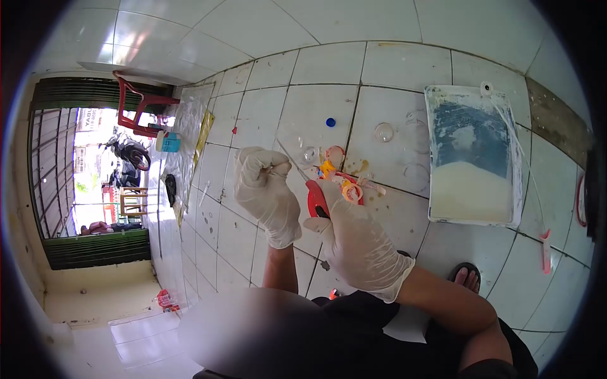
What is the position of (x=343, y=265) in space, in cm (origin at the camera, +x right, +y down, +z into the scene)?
(4.2, 7.6, 19.2)

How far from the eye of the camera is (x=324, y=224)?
0.221 m

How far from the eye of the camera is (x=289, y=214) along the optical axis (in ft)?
0.780

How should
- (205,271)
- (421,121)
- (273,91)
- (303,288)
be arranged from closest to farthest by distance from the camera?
(421,121)
(303,288)
(273,91)
(205,271)

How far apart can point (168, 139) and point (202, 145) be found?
0.501 m

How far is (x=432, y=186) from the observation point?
14.95 inches

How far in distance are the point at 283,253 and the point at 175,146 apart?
1561mm

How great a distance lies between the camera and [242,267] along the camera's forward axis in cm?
91.1

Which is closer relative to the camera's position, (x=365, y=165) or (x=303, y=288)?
(x=365, y=165)

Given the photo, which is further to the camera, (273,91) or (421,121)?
(273,91)

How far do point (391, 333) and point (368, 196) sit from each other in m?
0.429

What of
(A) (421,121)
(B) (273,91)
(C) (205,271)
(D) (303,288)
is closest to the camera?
(A) (421,121)

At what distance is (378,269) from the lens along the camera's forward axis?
183 mm

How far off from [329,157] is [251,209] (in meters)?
0.433

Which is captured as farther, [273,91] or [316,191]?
[273,91]

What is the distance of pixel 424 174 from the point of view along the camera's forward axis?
1.489ft

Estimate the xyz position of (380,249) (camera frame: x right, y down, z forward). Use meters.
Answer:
(0.082, 0.060, 0.191)

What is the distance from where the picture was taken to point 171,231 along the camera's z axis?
5.129 ft

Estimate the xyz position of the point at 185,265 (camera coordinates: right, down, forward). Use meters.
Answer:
(-1.051, 0.644, 1.411)

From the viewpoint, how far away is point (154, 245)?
2.291m

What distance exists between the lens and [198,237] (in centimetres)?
118.2

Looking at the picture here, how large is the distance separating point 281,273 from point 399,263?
189 millimetres

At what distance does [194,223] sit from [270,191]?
1.241m
